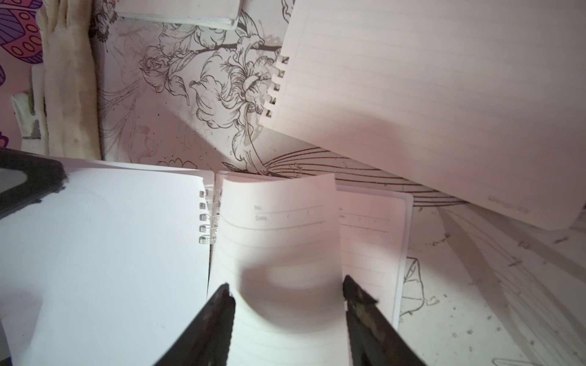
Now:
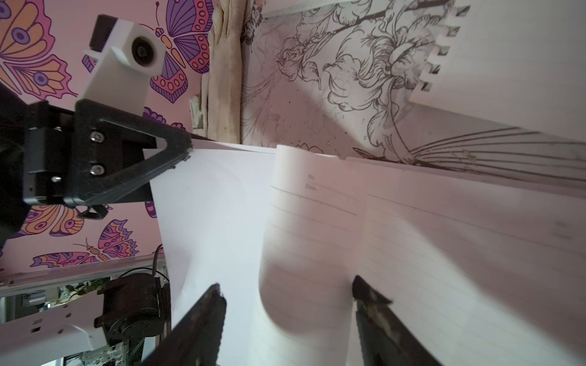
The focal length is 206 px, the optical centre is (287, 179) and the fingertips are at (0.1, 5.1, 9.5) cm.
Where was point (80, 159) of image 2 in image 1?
out of view
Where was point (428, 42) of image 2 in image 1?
[267, 78]
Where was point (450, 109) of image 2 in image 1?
[284, 132]
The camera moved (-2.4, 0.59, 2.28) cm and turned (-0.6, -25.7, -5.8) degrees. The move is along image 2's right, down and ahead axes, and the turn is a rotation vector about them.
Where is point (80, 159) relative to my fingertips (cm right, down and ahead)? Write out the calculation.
In image 1: out of view, so can't triangulate
Estimated depth ≈ 12.7 cm
Right of the camera = (x - centre x) × depth / focal length = (80 - 287) × 12.7 / 206 = -12.8 cm
Down from the camera = (y - centre y) × depth / focal length = (159 - 179) × 12.7 / 206 = -1.2 cm
From the fingertips = (right, down, depth) - fingertips = (-12.8, -1.2, 12.7) - (0.1, 5.1, 9.5) = (-12.9, -6.3, 3.2) cm
Between the fingers? no
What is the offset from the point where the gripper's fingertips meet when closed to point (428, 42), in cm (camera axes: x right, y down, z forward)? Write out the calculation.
In image 1: (267, 78)
Lens distortion: small
With the camera's turn undone = (267, 78) rotated by (0.6, 25.7, 5.8) degrees = (374, 71)
Shift in x = 374 - 428 = -54 px
Pixels from centre = 374 - 287 = 87 px
Depth = (focal length × move right - pixels from centre × move ahead) / shift = (206 × (-2.4) - 87 × 2.28) / (-54) = (-494.4 - 198.36) / (-54) = -692.76 / (-54) = 12.8 cm
Right of the camera ≈ 8.8 cm
Down from the camera ≈ -7.9 cm
From the fingertips = (right, down, depth) - fingertips = (8.8, -7.9, 12.8) - (0.1, 5.1, 9.5) = (8.7, -13.0, 3.3) cm
Between the fingers? no
